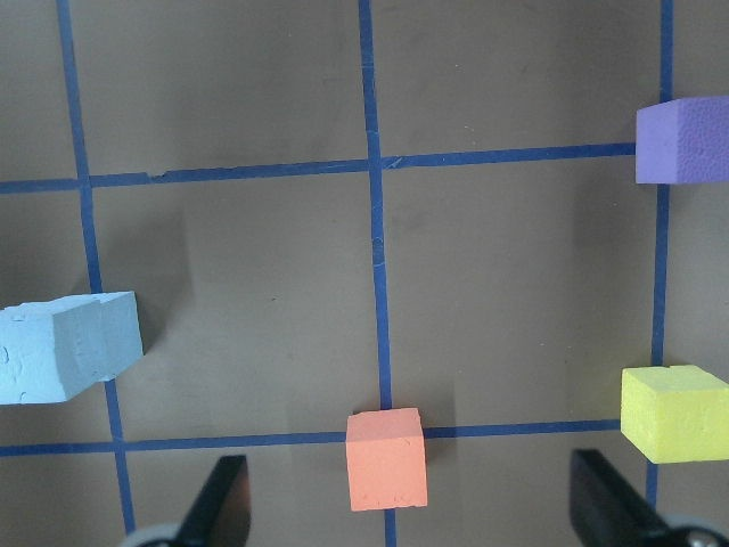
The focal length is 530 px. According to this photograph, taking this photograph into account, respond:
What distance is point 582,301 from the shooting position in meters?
0.450

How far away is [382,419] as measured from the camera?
44.7 centimetres

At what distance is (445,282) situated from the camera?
44.9 centimetres

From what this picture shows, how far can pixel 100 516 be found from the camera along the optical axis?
19.35 inches

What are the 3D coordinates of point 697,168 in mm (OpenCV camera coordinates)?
(230, -72, 369)

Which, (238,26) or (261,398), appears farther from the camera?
(261,398)

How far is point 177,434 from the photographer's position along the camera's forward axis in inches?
18.76

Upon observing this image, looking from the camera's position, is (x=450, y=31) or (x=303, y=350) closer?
(x=450, y=31)

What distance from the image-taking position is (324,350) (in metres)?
0.461

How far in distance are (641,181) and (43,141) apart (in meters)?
0.490

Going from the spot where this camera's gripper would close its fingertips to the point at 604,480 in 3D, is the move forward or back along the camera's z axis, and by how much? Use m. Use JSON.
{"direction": "back", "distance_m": 0.033}

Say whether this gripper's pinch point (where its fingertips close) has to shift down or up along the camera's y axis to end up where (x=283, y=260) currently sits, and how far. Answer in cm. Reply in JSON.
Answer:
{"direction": "up", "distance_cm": 6.8}

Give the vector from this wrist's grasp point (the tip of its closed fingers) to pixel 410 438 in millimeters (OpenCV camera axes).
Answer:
(20, 70, 249)

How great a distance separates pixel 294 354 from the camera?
0.462m

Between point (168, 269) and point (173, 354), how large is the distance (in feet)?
0.251

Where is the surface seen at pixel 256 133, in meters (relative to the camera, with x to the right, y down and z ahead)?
(-0.094, -0.112, 0.432)

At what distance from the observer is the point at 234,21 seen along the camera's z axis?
1.371 ft

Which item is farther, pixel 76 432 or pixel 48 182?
pixel 76 432

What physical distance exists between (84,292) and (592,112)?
45.3cm

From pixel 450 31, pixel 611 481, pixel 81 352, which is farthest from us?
pixel 450 31

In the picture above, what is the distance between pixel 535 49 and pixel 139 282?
38.1 centimetres

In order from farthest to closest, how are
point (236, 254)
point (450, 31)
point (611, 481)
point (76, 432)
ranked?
point (76, 432) → point (236, 254) → point (450, 31) → point (611, 481)

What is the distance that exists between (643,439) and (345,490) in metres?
0.258

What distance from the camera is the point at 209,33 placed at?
16.54 inches

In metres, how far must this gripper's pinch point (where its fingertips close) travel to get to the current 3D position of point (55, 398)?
0.302

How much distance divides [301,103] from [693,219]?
33.8cm

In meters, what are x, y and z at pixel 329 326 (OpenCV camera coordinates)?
(-0.036, 0.049, 0.458)
